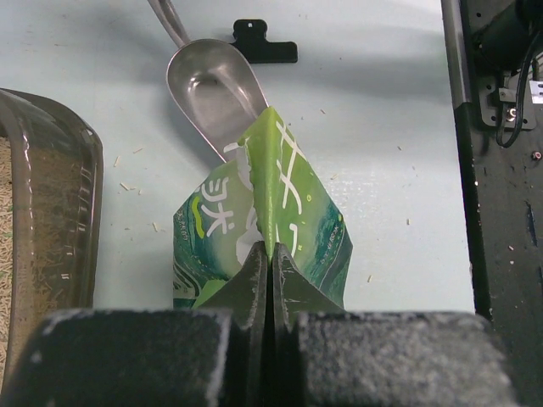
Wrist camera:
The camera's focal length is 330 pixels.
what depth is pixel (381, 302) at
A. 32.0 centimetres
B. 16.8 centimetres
A
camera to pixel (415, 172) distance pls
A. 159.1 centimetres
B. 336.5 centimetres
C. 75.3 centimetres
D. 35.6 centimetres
D
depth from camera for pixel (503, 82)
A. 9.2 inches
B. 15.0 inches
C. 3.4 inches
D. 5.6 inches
B
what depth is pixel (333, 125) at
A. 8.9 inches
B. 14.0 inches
B
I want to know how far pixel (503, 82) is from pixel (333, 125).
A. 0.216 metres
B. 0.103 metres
A
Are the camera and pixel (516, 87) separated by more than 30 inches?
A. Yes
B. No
B
